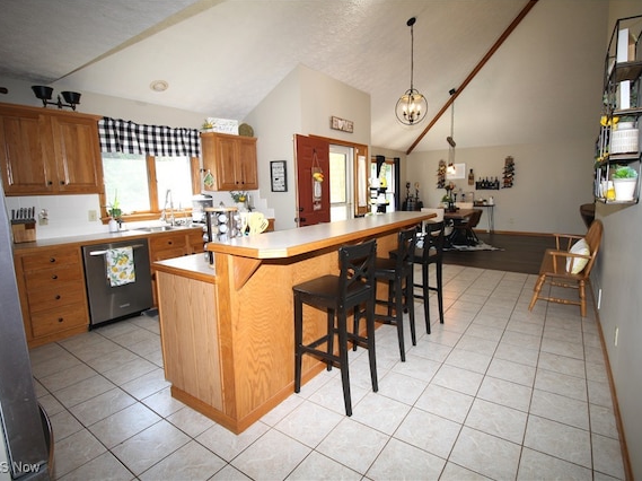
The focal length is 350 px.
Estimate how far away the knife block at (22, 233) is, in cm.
327.3
